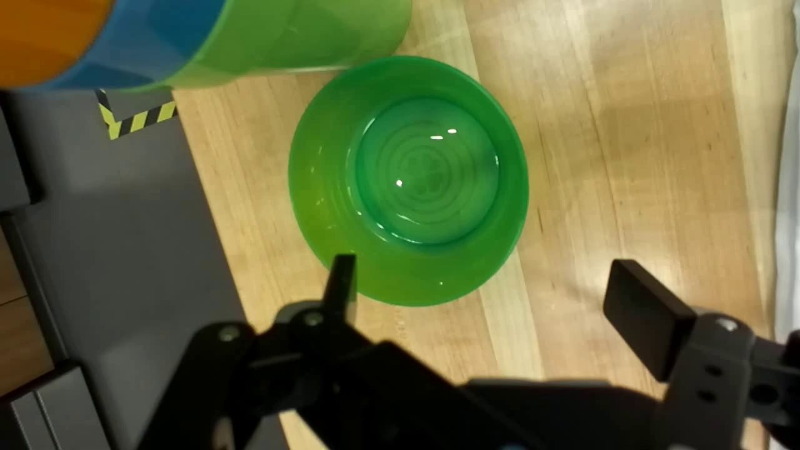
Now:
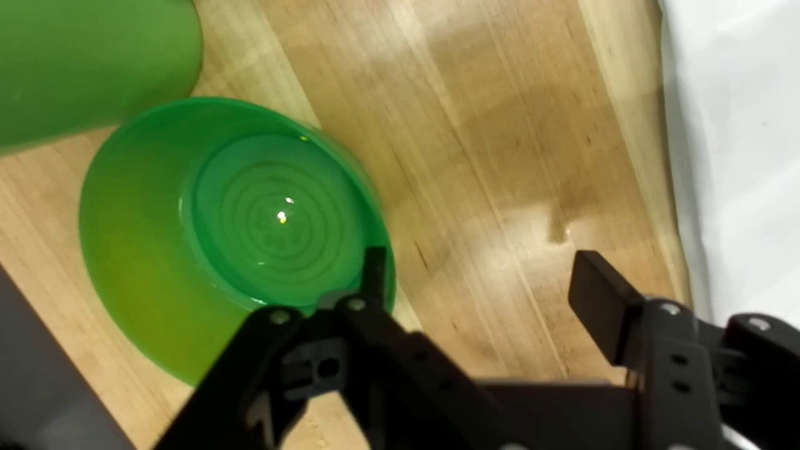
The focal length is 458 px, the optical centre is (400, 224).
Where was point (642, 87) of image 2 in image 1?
[767, 110]
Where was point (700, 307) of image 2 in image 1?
[780, 308]
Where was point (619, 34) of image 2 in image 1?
[755, 63]
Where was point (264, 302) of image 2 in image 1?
[399, 235]
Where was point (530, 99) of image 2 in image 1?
[666, 105]
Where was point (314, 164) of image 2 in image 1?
[471, 129]
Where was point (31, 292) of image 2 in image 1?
[214, 194]
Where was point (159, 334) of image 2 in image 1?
[326, 235]
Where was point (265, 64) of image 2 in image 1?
[453, 45]
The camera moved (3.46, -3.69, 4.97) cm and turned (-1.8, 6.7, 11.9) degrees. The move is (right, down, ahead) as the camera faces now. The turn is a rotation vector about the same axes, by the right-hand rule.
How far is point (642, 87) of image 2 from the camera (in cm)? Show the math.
Match in image 1: (767, 110)
Lens distortion: small
Without the rotation = (767, 110) rotated by (1.8, -6.7, -11.9) degrees = (660, 41)
Parallax in y = 41 - 87 = -46 px
Pixels from centre = 41 - 224 = -183 px
Depth = (focal length · move down - pixels from centre · move ahead) / parallax = (458 · (-3.69) - (-183) · 4.97) / (-46) = (-1690.02 - (-909.51)) / (-46) = -780.51 / (-46) = 17.0 cm
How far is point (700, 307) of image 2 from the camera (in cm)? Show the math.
Match in image 1: (780, 308)
Lens distortion: small
Without the rotation = (780, 308) rotated by (1.8, -6.7, -11.9) degrees = (703, 219)
Parallax in y = 219 - 307 = -88 px
Pixels from centre = 219 - 224 = -5 px
Depth = (focal length · move down - pixels from centre · move ahead) / parallax = (458 · (-3.69) - (-5) · 4.97) / (-88) = (-1690.02 - (-24.85)) / (-88) = -1665.17 / (-88) = 18.9 cm
